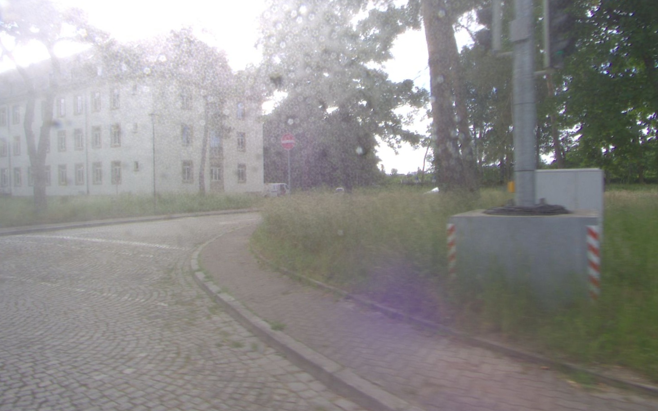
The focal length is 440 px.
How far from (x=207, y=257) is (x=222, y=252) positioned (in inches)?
26.9

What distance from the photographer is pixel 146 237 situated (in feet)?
46.6

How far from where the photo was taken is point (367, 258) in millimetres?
6615

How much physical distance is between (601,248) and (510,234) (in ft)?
2.60

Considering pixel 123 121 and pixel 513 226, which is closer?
pixel 513 226

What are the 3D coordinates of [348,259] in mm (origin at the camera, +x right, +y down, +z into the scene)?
(300, 802, 6897)

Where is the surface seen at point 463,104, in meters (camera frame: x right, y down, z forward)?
(4.99, -3.61, 16.32)

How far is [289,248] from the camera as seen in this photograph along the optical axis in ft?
28.1

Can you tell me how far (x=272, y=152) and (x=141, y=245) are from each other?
220 ft

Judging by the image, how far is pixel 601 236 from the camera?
4074 millimetres

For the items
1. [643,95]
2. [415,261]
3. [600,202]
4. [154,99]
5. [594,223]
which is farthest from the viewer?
[154,99]

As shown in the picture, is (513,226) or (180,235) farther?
(180,235)

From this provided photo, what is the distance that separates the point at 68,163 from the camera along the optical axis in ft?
154

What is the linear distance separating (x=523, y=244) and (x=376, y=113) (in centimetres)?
1465

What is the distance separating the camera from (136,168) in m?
41.9

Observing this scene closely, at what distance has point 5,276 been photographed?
804cm

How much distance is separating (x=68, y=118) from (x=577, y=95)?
159 feet

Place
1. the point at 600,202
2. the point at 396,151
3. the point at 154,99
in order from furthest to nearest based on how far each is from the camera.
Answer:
the point at 154,99 > the point at 396,151 > the point at 600,202

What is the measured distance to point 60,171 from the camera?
47.6 m

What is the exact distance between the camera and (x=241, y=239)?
1288 cm

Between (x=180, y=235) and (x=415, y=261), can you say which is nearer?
(x=415, y=261)

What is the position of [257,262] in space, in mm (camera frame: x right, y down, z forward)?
(-1457, 1104, 8979)

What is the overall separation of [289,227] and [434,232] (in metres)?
3.85
